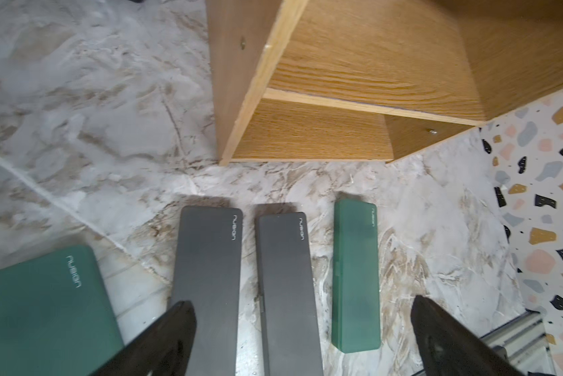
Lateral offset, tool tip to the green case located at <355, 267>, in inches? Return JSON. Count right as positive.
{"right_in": 3.0}

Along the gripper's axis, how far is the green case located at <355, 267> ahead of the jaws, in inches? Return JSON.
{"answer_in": 7.1}

